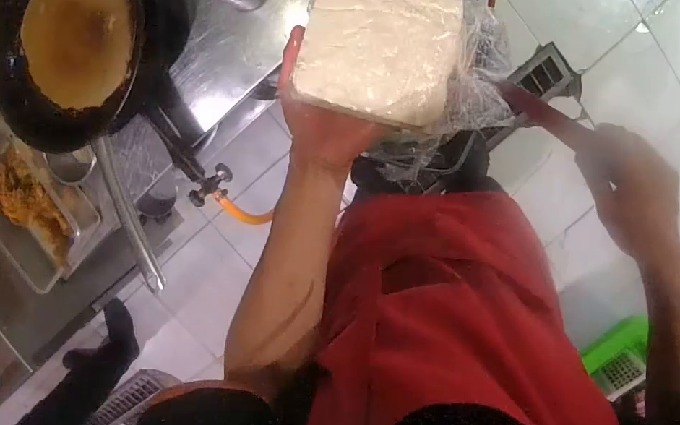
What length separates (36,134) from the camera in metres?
0.60

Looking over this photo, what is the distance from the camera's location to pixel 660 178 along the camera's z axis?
32.2 cm

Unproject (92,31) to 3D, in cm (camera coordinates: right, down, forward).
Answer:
(-36.7, -24.3, 53.4)

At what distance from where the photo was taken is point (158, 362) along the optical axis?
62.21 inches

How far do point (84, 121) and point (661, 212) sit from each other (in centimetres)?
74.0

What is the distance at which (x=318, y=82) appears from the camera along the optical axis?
36.1 cm

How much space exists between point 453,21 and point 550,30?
114.7 centimetres

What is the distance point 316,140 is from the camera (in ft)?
1.33

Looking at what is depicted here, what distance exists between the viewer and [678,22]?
1.17 metres

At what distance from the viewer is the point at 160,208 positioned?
1.14m

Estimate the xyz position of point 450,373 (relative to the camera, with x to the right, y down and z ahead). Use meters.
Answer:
(0.065, 0.102, 0.259)

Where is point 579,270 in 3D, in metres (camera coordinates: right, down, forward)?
(0.820, 0.225, 1.384)

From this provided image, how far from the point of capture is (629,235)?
1.126ft

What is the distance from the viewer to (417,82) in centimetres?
34.2
